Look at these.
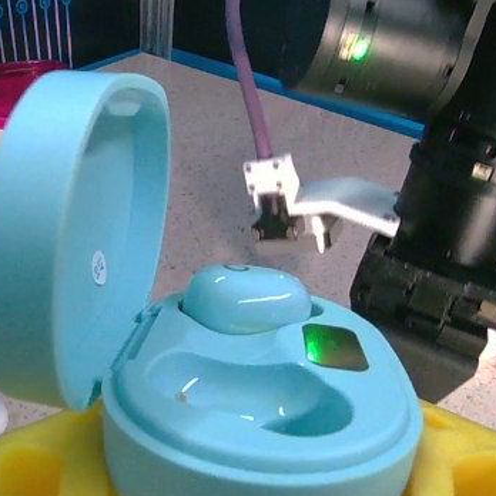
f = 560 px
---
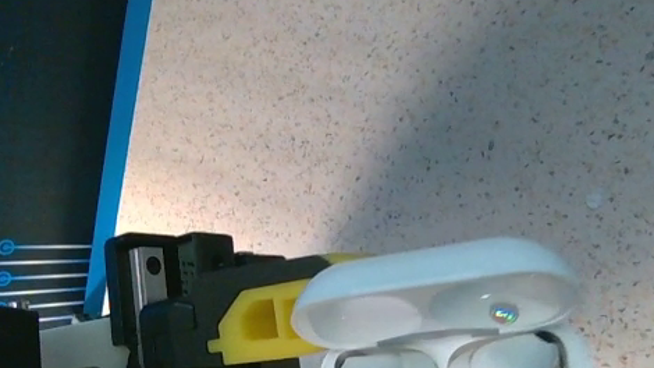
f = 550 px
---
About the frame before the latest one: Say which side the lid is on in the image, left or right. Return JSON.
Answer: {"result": "left"}
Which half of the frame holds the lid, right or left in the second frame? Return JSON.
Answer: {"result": "right"}
